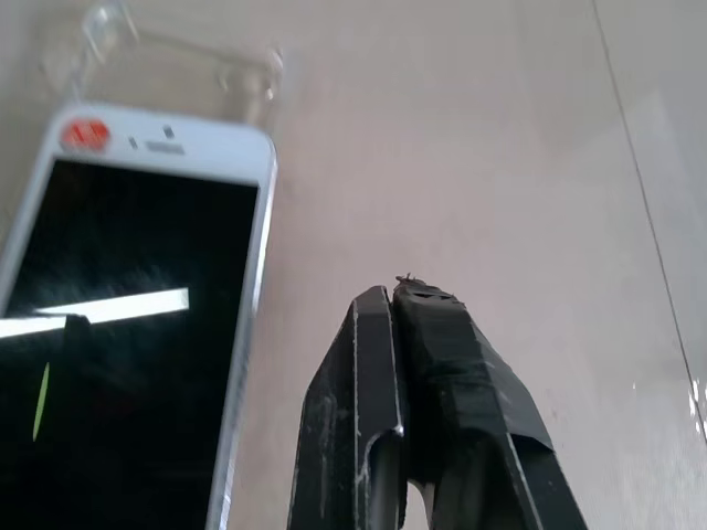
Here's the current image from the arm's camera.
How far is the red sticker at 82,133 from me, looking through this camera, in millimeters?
121 millimeters

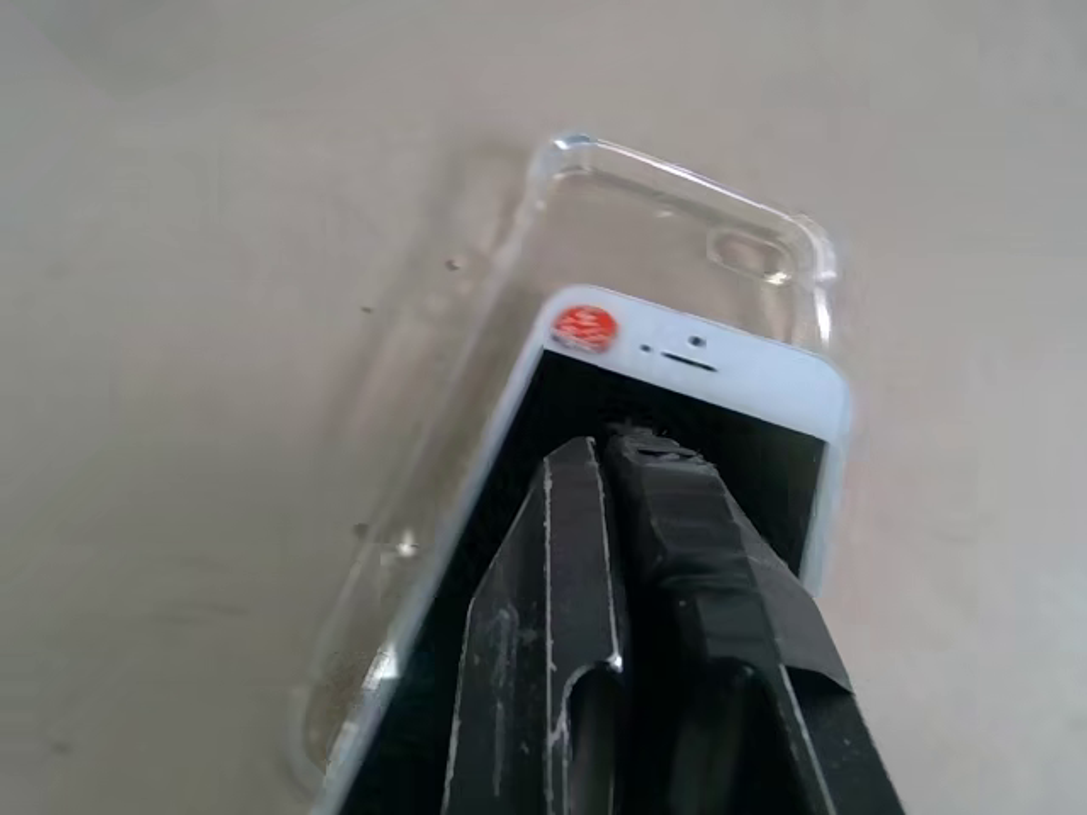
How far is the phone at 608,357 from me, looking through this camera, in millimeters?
105 millimeters

